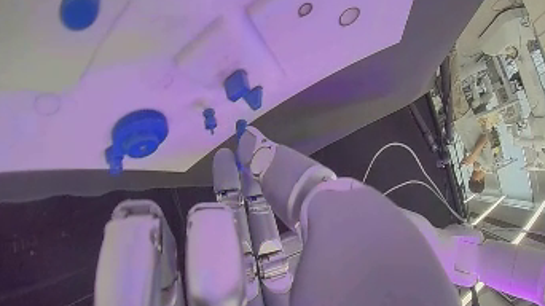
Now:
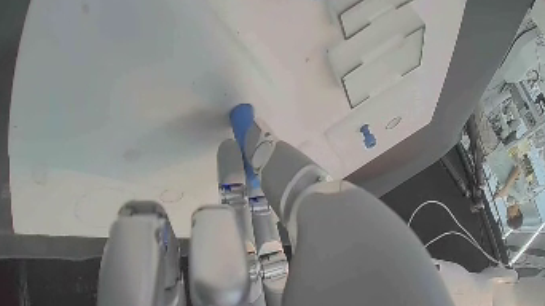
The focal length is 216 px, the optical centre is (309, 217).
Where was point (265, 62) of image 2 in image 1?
out of view
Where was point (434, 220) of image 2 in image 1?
[399, 165]
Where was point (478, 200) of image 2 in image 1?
[445, 155]
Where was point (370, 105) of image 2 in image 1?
out of view
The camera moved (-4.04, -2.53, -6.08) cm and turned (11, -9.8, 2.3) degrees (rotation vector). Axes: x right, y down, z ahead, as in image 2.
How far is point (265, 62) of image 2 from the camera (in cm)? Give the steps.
In image 1: out of view, so can't triangulate
Depth ~ 11.8 cm
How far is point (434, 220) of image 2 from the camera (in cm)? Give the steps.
In image 1: (399, 165)
Lens distortion: too large to triangulate
Depth ~ 71.9 cm
